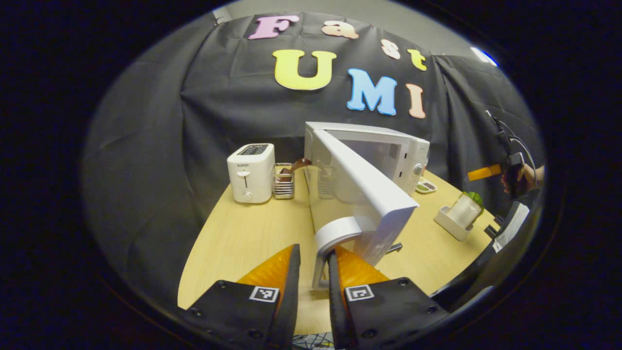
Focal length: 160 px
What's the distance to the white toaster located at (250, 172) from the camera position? 44.1 cm
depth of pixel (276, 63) 56.5 cm
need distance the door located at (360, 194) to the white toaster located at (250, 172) 38.3 cm
